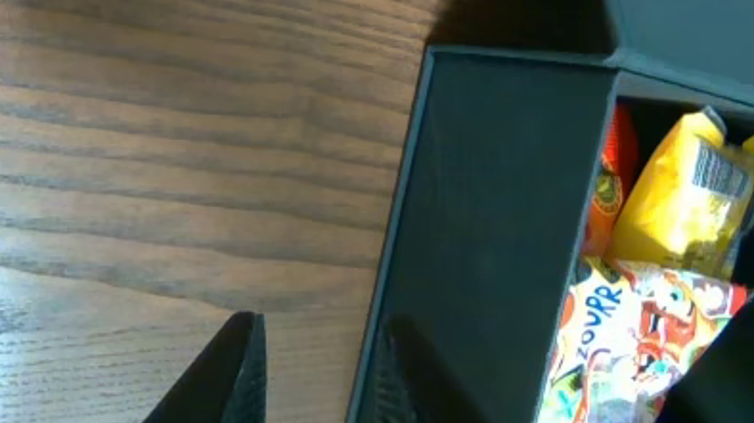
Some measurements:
**If the box at pixel <743, 33> were pushed to the right in the image, would it end up nearer the photo's centre?**
no

**If the robot shifts sideways to the camera's right, does it go away from or toward the yellow packet at pixel <684, 211>?**
toward

